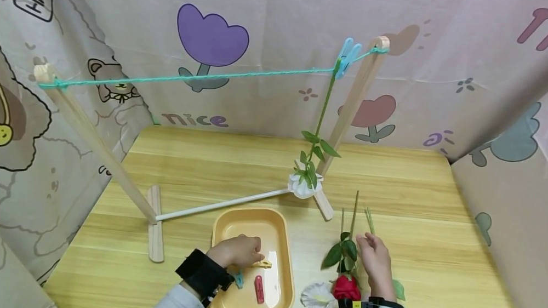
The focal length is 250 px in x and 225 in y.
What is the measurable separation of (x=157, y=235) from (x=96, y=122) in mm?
335

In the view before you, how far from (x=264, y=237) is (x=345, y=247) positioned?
0.193 m

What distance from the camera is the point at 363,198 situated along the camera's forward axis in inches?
27.13

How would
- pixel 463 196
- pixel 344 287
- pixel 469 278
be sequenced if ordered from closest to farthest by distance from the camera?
pixel 344 287
pixel 469 278
pixel 463 196

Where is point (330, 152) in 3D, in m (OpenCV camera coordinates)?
(0.107, -0.004, 0.476)

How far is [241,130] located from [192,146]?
166 millimetres

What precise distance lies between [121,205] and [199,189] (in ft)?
0.637

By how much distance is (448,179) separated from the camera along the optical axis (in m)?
0.756

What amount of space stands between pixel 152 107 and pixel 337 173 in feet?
1.942

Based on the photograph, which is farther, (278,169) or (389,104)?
(278,169)

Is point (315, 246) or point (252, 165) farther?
point (252, 165)

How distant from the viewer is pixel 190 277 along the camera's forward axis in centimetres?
38.9

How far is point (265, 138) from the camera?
83.4cm

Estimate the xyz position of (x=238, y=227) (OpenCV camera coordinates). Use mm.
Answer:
(-86, 194, 595)

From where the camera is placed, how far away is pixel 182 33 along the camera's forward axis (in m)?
0.514

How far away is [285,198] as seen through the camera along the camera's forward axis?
0.682 meters

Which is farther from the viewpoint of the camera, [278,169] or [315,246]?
[278,169]

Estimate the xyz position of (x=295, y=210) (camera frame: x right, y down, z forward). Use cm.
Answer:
(5.5, 16.5, 65.4)

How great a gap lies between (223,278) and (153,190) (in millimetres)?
363

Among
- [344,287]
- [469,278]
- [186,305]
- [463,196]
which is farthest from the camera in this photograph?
[463,196]

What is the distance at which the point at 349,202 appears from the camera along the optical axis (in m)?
0.686

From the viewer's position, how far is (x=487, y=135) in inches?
27.56

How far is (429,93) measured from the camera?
0.641 metres
